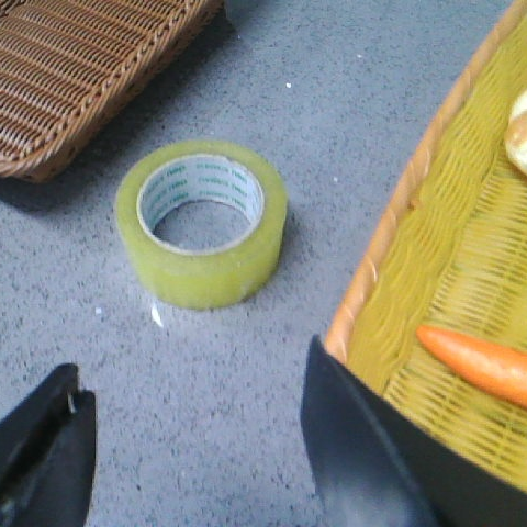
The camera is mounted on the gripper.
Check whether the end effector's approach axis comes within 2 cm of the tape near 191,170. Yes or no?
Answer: yes
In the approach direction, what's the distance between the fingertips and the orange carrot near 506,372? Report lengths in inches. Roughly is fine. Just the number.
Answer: 6
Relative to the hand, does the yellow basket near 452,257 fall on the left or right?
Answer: right
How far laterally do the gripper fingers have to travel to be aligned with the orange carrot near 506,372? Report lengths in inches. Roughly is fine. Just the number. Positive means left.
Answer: -6
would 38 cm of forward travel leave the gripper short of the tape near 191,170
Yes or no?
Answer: no
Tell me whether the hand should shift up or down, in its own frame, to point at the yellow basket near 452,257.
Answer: down
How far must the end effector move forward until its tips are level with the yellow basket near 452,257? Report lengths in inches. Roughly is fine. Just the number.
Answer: 9
